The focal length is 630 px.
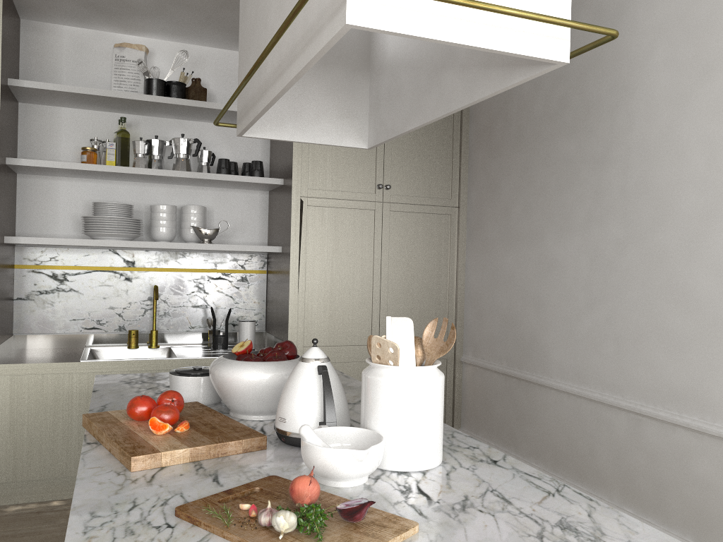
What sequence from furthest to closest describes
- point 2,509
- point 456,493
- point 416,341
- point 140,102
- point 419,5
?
point 140,102
point 2,509
point 416,341
point 456,493
point 419,5

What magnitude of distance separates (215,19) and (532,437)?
263 cm

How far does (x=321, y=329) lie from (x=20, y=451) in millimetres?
1518

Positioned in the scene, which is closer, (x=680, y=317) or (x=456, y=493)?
(x=456, y=493)

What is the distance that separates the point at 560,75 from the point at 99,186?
2448 millimetres

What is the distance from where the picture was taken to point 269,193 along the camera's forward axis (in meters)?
3.75

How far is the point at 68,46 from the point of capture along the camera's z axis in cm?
336

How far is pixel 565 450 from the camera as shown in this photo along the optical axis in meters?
2.81

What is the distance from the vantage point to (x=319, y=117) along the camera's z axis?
1.83 meters

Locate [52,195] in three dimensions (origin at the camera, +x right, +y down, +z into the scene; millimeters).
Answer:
(-1648, -405, 3340)

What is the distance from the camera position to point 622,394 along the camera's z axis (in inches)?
98.5

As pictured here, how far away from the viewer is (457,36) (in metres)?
0.98

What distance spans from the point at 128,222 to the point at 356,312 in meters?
1.27

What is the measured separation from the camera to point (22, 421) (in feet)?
9.31

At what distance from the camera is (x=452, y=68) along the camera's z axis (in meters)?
1.41

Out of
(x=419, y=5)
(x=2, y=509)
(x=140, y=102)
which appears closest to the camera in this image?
(x=419, y=5)

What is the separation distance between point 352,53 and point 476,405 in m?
2.26

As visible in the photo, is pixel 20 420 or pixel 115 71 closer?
pixel 20 420

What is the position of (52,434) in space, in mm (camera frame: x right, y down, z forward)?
(-1423, 753, 2884)

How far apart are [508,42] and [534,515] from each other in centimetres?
78

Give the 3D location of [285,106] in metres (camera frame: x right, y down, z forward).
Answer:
(-0.22, -0.47, 1.79)

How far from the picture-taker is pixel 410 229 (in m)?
3.55

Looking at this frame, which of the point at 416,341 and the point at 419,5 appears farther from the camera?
the point at 416,341
